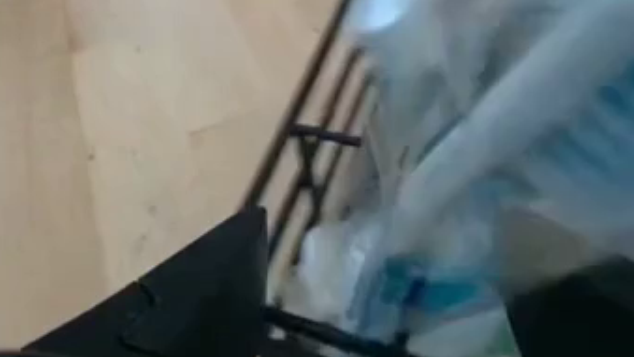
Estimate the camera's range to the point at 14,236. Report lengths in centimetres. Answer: 26.0 centimetres.
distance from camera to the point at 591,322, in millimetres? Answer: 76 millimetres.
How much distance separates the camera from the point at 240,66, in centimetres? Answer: 32.0 centimetres.
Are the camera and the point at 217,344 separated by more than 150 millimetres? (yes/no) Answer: No.
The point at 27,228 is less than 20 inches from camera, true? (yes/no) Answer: Yes.
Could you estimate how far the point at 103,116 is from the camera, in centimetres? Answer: 30.6 centimetres.
